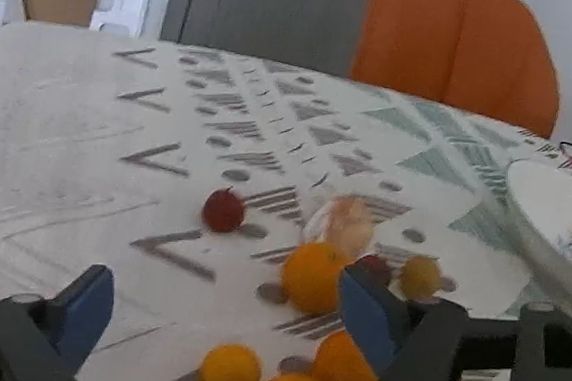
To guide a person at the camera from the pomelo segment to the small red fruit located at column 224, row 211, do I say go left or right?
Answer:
left
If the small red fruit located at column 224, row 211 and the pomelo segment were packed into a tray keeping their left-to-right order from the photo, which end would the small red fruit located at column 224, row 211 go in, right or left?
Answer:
left
